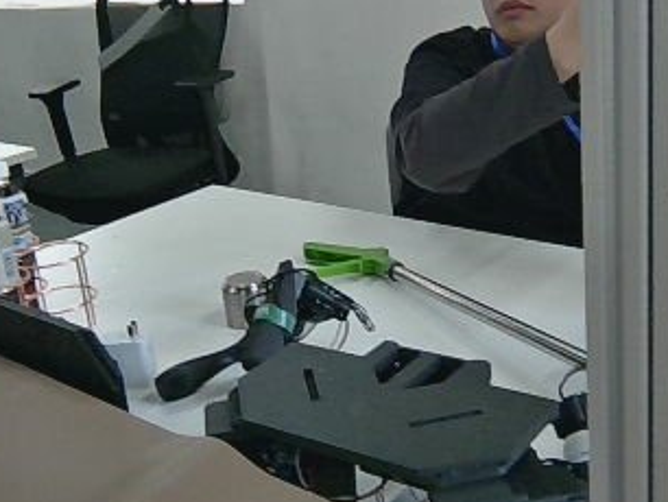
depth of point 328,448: 2 feet.
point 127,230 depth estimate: 5 feet.
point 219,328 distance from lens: 4 feet.
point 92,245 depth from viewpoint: 5 feet.
